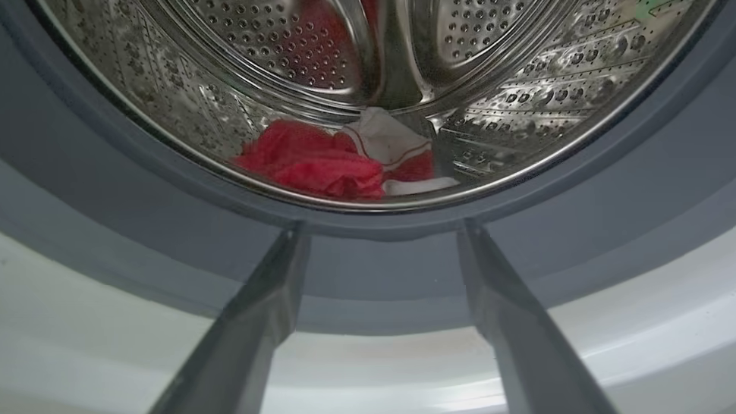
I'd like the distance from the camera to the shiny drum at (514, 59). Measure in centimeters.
Its depth is about 47.0 cm.
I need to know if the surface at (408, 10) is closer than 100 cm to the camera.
Yes.
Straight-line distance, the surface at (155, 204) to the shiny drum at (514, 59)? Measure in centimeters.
roughly 45.0 cm
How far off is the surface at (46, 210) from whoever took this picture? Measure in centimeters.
13.9 cm or so.
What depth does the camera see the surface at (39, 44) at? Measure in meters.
0.154 m, roughly.
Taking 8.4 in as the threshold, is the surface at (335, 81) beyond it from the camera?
Yes.
